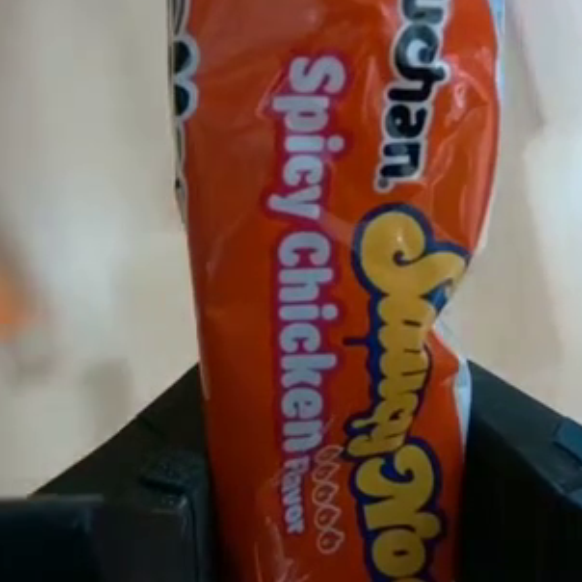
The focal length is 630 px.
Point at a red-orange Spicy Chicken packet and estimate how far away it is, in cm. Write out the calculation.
Location: (338, 212)
Edge pixels: (191, 269), (465, 269)
Apparent size = 465 − 191 = 274 px
Physical size ≈ 2.8 cm
Distance = focal length × physical size ÷ apparent size = 630 × 2.8 ÷ 274 = 6.4 cm
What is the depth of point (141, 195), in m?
0.247
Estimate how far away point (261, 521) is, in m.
0.066
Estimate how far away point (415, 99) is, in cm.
5.9
